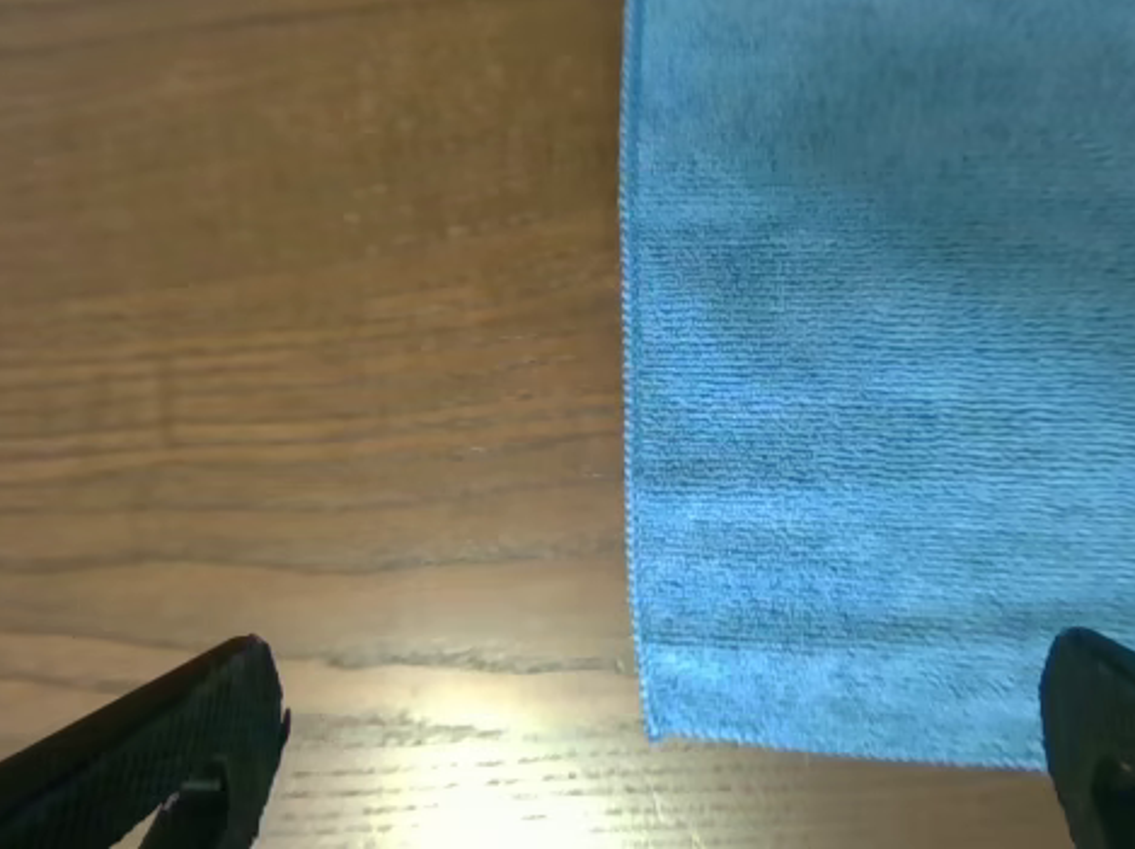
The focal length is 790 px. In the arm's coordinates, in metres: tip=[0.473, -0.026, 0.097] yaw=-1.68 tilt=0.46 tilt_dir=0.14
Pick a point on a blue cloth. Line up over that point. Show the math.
Blue cloth: pixel (1027, 206)
Going straight down, the gripper lands at: (698, 559)
Error right in the image: about 0.077 m
Error up in the image: about 0.086 m
Image right, in the arm's axes = (cos(yaw), sin(yaw)) = (cos(-1.68), sin(-1.68)) = (-0.109, -0.994)
Image up, in the arm's axes = (-sin(yaw), cos(yaw)) = (0.994, -0.109)
Move = error right * image right + error up * image up = 0.077 * (-0.109, -0.994) + 0.086 * (0.994, -0.109) = (0.077, -0.086) m
New position = tip + move = (0.473, -0.026) + (0.077, -0.086) = (0.550, -0.112) m
Length of the move = sqrt(0.077^2 + (-0.086)^2) = 0.115 m
Lined up before the move (within 0.02 m)? 0.115 >= 0.02, so no
